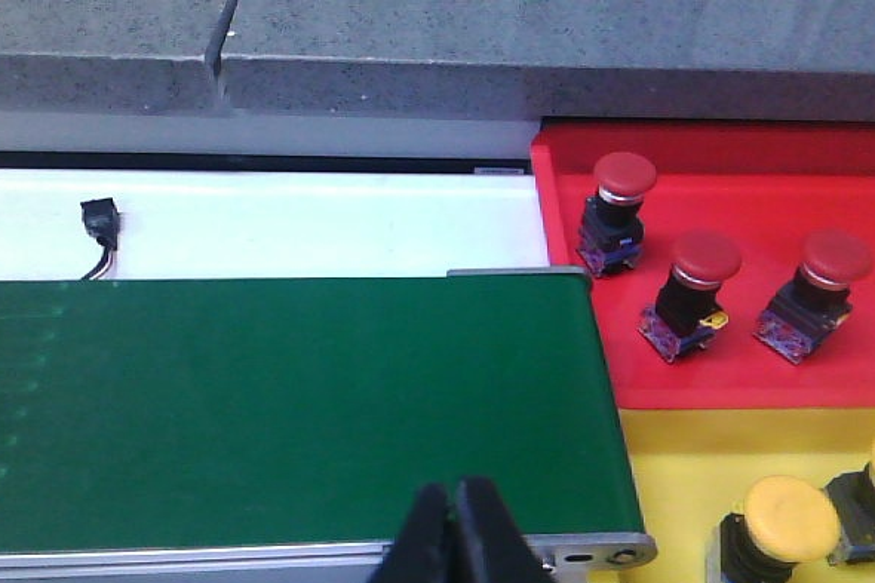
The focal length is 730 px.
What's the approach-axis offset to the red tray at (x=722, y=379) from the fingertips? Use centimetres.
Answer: 30.4cm
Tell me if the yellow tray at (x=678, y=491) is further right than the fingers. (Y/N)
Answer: Y
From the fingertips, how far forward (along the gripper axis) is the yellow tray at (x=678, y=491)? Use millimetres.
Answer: 239mm
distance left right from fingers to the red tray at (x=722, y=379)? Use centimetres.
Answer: Right by 15.7cm
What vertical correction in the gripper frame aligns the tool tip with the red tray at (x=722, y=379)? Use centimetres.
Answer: Down by 10.5cm
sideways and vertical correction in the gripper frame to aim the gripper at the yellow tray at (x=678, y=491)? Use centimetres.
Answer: Right by 11.6cm, then down by 14.2cm
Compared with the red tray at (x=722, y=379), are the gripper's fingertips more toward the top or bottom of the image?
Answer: Bottom
